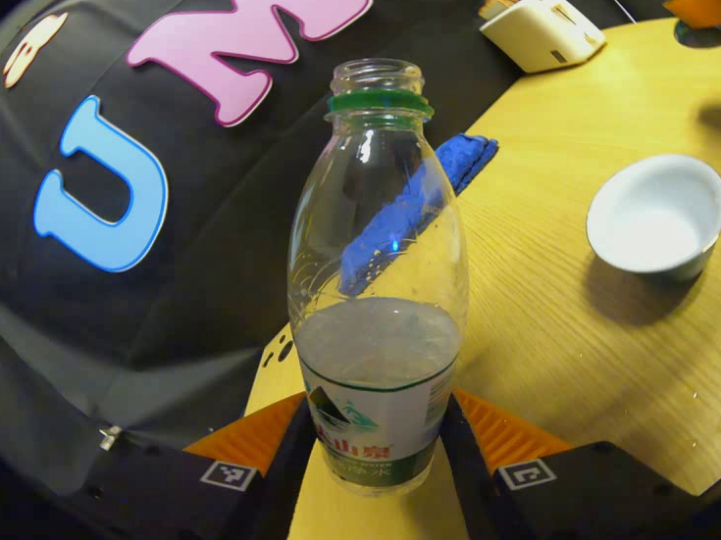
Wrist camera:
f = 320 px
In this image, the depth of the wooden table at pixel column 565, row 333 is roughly 174 mm.
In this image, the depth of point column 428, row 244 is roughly 85 mm.
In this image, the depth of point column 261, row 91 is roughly 401 mm.
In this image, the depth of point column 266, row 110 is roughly 424 mm.
